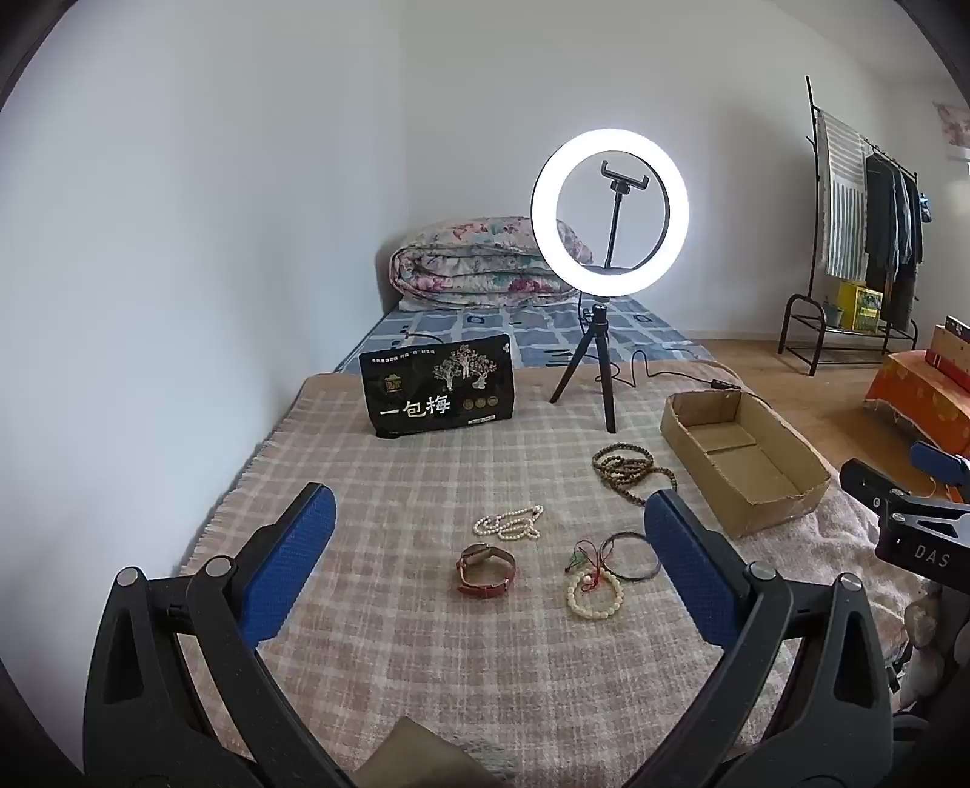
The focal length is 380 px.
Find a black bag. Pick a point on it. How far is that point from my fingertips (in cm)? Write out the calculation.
Where the fingertips would meet: pixel (485, 480), depth ≈ 13.1 cm
Black bag: pixel (456, 384), depth ≈ 58.4 cm
Forward = object depth - fingertip depth = 58.4 - 13.1 = 45.3 cm
Right of the fingertips ≈ -4.6 cm
Down from the fingertips ≈ -3.2 cm
Distance = √(forward² + right² + down²) = √(45.3² + (-4.6)² + (-3.2)²) = 45.6 cm
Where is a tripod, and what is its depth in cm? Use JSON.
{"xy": [621, 184], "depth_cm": 44.9}
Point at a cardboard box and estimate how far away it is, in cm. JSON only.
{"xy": [759, 477], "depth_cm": 41.9}
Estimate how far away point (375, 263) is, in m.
1.240
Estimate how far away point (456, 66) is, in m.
1.312
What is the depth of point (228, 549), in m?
0.347
